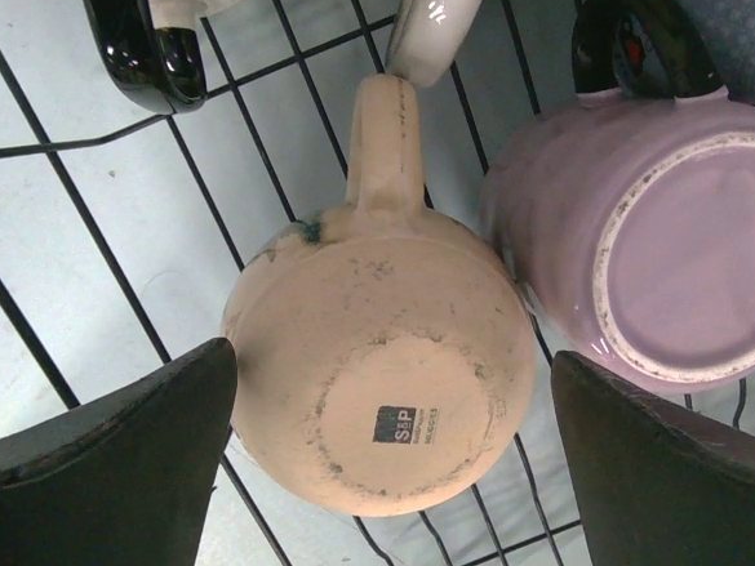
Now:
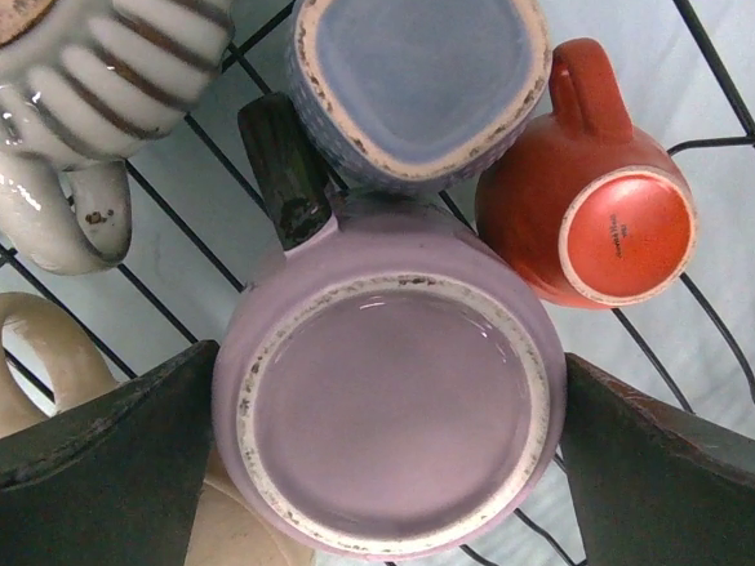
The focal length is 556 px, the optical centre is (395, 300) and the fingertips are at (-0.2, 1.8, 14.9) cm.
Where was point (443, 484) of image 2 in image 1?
[718, 331]
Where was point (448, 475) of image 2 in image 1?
[724, 324]
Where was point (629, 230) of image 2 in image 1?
out of view
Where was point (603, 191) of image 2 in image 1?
out of view
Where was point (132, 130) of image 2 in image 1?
out of view
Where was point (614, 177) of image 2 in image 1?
out of view
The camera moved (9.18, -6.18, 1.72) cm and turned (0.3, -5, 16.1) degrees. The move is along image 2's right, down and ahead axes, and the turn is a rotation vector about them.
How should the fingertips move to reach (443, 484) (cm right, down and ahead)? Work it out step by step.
In image 1: (718, 331)
Lens distortion: small
Without the rotation = (718, 331) rotated by (-0.3, 5, -16.1) degrees = (782, 233)
Shift in x = 782 - 443 = 339 px
Pixels from centre = 782 - 395 = 387 px
Depth = (focal length * move right - pixels from centre * move ahead) / shift = (556 * 9.18 - 387 * 1.72) / 339 = (5104.08 - 665.64) / 339 = 4438.44 / 339 = 13.1 cm
Right of the camera = (x - centre x) * depth / focal length = (443 - 395) * 13.1 / 556 = 1.1 cm
Down from the camera = (y - centre y) * depth / focal length = (484 - 300) * 13.1 / 556 = 4.3 cm
Offset = (right, down, depth) - fingertips = (1.1, 4.3, 13.1) - (-0.2, 1.8, 14.9) = (1.3, 2.5, -1.8) cm
Between the fingers? maybe
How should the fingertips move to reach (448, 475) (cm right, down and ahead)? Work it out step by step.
In image 1: (724, 324)
Lens distortion: small
Without the rotation = (724, 324) rotated by (-0.3, 5, -16.1) degrees = (786, 224)
Shift in x = 786 - 448 = 338 px
Pixels from centre = 786 - 395 = 391 px
Depth = (focal length * move right - pixels from centre * move ahead) / shift = (556 * 9.18 - 391 * 1.72) / 338 = (5104.08 - 672.52) / 338 = 4431.56 / 338 = 13.1 cm
Right of the camera = (x - centre x) * depth / focal length = (448 - 395) * 13.1 / 556 = 1.2 cm
Down from the camera = (y - centre y) * depth / focal length = (475 - 300) * 13.1 / 556 = 4.1 cm
Offset = (right, down, depth) - fingertips = (1.2, 4.1, 13.1) - (-0.2, 1.8, 14.9) = (1.4, 2.3, -1.8) cm
Between the fingers? maybe
